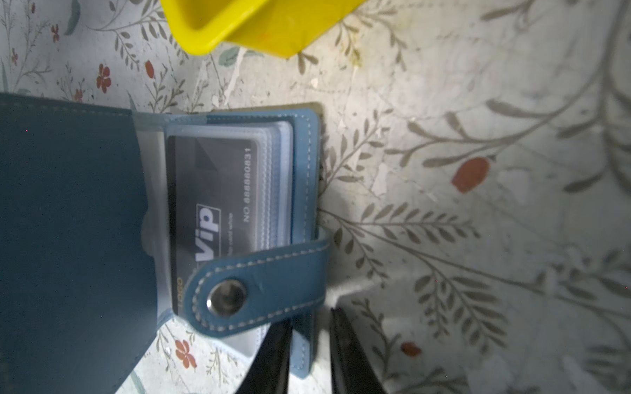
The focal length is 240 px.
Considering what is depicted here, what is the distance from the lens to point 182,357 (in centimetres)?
14.8

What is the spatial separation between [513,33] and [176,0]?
8.8cm

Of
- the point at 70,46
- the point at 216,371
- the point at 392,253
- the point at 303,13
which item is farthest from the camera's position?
the point at 70,46

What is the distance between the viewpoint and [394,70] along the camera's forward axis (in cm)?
7.5

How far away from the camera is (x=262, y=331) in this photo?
0.104 meters

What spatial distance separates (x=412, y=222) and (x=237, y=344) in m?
0.098

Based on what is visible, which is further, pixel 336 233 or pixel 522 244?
pixel 336 233

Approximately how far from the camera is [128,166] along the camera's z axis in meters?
0.098

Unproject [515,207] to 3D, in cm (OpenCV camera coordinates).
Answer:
(5.7, 0.3, 6.7)

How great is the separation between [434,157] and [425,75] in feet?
0.078

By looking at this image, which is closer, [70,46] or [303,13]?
[303,13]

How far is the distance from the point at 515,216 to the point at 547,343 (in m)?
0.035

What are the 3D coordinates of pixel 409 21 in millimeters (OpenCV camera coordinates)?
(29, -50, 71)

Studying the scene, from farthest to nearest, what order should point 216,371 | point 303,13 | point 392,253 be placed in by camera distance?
point 216,371, point 392,253, point 303,13

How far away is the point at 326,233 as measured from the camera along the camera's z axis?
9.1 cm

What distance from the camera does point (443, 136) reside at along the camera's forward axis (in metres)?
0.072

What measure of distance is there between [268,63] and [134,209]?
0.276 ft

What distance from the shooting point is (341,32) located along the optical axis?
0.080m

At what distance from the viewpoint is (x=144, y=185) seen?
10.8 centimetres

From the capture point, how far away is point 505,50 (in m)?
0.063

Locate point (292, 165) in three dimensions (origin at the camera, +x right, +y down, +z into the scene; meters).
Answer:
(-0.009, -0.011, 0.086)

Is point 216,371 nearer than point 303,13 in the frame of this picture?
No
